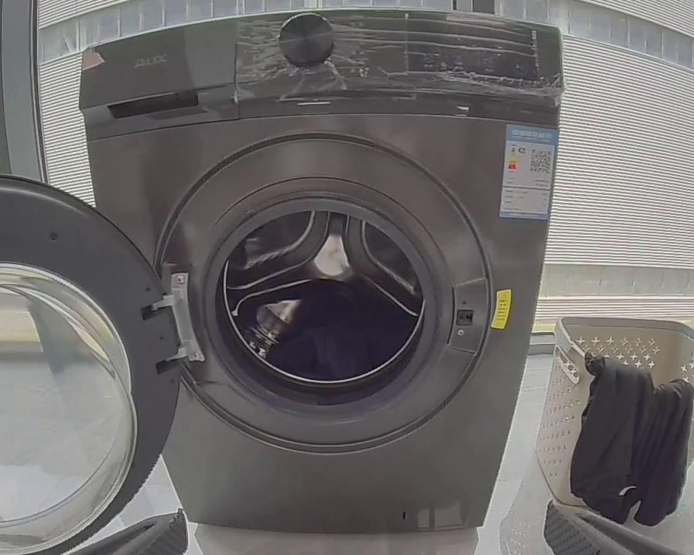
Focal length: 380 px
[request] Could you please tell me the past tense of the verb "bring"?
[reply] The past tense of "bring" is "brought".
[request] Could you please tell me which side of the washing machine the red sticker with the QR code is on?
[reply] The right, but it's blue and white.
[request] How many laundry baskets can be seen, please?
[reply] One.
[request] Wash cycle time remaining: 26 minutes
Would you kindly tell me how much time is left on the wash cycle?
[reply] There are 26 minutes left on the wash cycle.
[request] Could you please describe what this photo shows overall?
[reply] A dark grey front-loading washing machine stands with its round door open and dark fabric inside the drum. To its right is a pale laundry basket with black clothing hanging over its edge. Behind them are large windows facing a ridged, light-coloured wall.
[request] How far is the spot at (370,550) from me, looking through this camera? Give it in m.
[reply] 0.605
